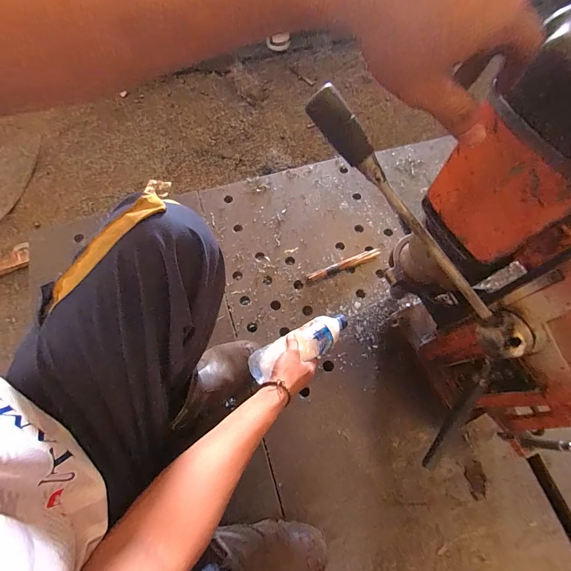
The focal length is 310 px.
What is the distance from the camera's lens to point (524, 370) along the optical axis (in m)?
0.414

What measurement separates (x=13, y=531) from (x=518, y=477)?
0.779 m

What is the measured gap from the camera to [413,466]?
619 millimetres

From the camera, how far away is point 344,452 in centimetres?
63.9

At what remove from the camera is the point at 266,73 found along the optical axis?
1959mm

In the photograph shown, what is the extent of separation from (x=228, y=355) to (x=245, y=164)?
4.625 feet

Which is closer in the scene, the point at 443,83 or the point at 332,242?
the point at 443,83

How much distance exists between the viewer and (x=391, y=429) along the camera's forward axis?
645 mm

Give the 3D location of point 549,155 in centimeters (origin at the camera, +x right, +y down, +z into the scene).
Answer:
(21.9, -10.8, 25.7)

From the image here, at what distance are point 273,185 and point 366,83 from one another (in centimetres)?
160.7

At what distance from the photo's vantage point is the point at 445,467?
0.619 meters

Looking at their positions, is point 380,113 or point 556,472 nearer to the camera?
point 556,472

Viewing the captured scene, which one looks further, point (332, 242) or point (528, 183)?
point (332, 242)

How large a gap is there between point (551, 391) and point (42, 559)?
0.534 meters

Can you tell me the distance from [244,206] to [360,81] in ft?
5.590

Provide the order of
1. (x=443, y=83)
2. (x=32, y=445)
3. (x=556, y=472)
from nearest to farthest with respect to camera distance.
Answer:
1. (x=443, y=83)
2. (x=32, y=445)
3. (x=556, y=472)

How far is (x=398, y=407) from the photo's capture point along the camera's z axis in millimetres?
658

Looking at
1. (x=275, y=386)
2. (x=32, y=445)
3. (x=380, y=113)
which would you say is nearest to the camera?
(x=32, y=445)

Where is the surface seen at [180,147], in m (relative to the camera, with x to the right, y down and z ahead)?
(-0.626, -0.820, 1.849)

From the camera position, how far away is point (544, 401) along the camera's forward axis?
40.7cm

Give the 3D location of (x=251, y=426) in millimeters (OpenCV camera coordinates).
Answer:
(-47, 197, 434)

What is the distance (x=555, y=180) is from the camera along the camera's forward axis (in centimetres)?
26.7

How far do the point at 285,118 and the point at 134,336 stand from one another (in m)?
1.905
